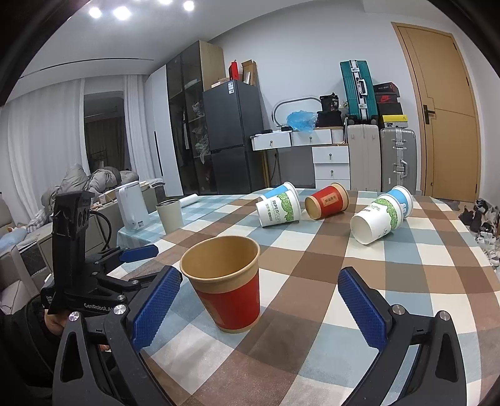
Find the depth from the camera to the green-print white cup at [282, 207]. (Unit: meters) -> 0.415 m
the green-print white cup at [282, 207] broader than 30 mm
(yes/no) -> Yes
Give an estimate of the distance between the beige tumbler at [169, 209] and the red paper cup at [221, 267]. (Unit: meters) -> 0.512 m
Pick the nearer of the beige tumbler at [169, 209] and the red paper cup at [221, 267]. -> The red paper cup
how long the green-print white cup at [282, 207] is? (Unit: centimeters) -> 9.2 cm
